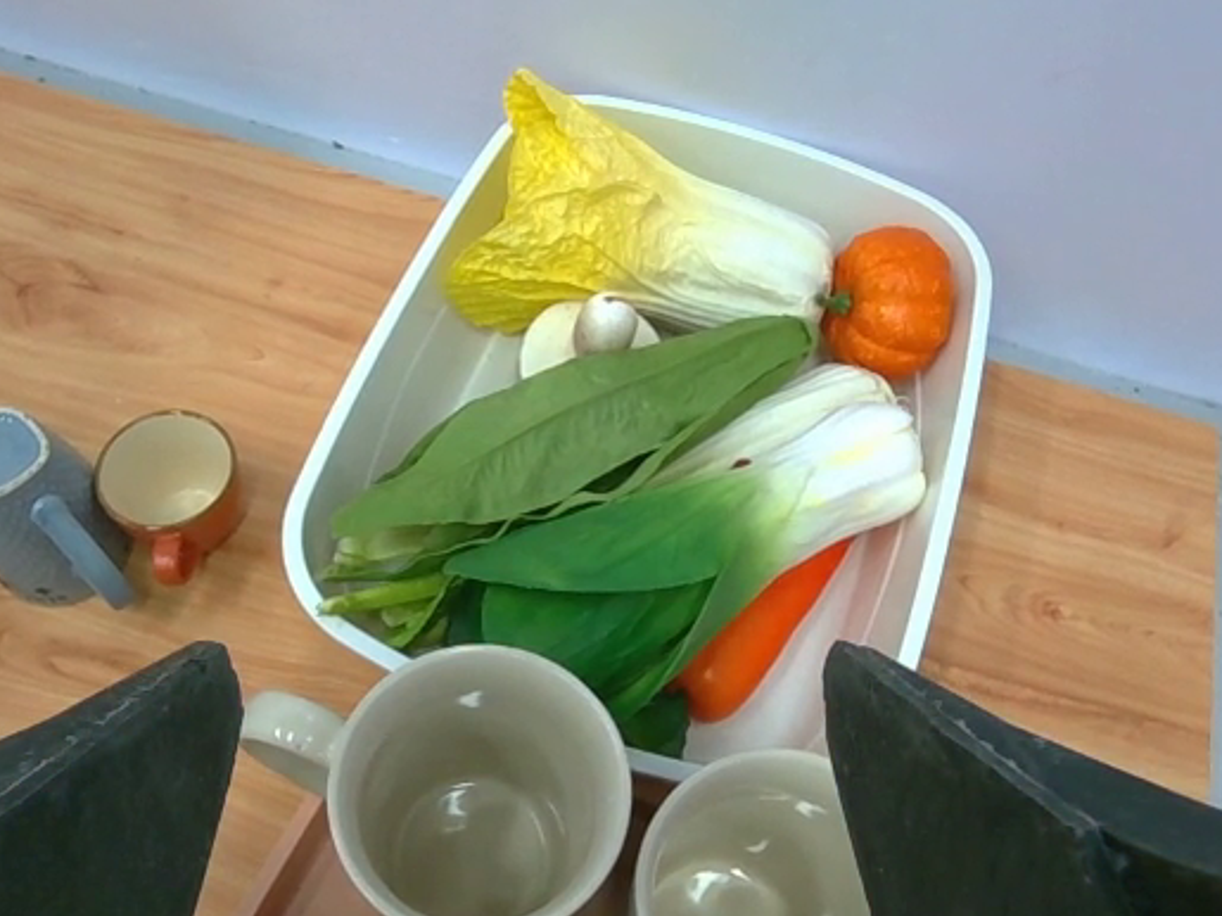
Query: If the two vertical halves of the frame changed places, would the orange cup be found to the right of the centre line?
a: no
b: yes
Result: b
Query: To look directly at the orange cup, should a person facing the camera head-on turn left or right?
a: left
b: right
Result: b
